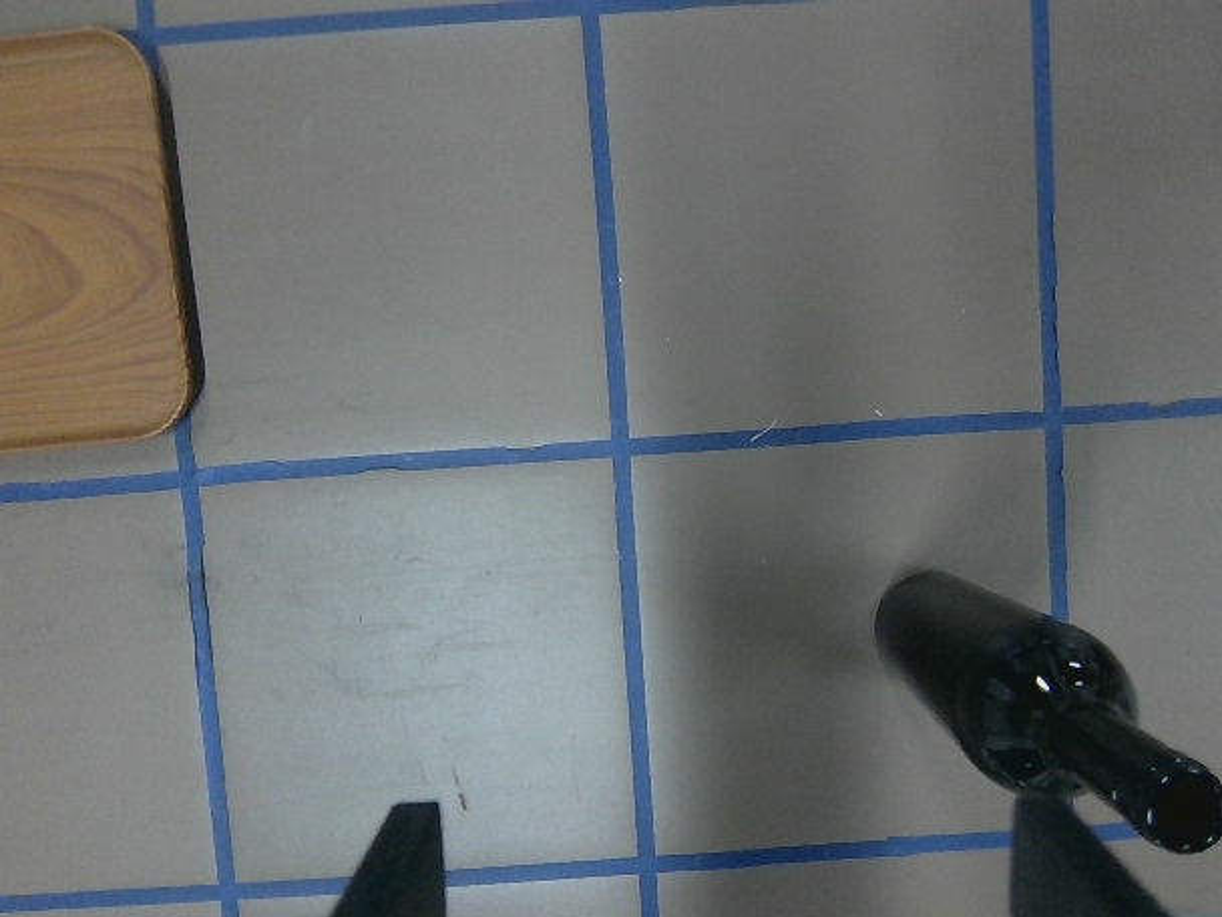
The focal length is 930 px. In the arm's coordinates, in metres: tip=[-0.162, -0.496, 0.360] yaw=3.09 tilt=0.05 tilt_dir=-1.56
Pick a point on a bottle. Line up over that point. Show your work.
Bottle: at (1030, 692)
Going straight down, the gripper lands at: (673, 555)
Offset right in the picture: about 0.131 m
Offset up in the picture: about -0.032 m
Picture right, in the arm's axes = (cos(yaw), sin(yaw)) = (cos(3.09), sin(3.09)) = (-0.999, 0.052)
Picture up, in the arm's axes = (-sin(yaw), cos(yaw)) = (-0.052, -0.999)
Move = offset right * picture right + offset up * picture up = 0.131 * (-0.999, 0.052) + (-0.032) * (-0.052, -0.999) = (-0.129, 0.039) m
Goal = tip + move = (-0.162, -0.496) + (-0.129, 0.039) = (-0.291, -0.457) m
Length of the move = sqrt((-0.129)^2 + 0.039^2) = 0.135 m
Lined up to begin with (within 0.02 m)? 0.135 >= 0.02, so no
